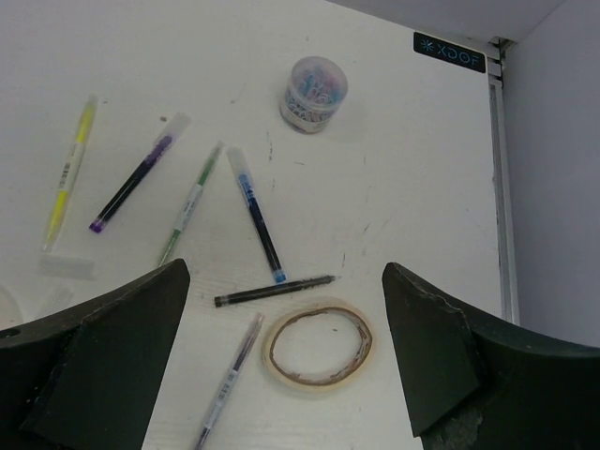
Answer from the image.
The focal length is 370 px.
the dark blue pen located at (236, 157) L-R distance from jaws (mm; count right as positive)	-60
fingertips to the green pen located at (194, 196) (mm)	220
camera depth of the yellow pen located at (76, 155) (mm)	335
the yellow pen located at (76, 155) lateral side	left
